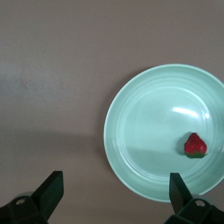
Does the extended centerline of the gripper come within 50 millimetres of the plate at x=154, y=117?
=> no
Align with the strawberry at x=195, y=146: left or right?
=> right
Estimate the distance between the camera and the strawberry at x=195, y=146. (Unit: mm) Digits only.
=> 252
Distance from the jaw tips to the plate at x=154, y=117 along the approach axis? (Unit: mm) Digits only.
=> 112
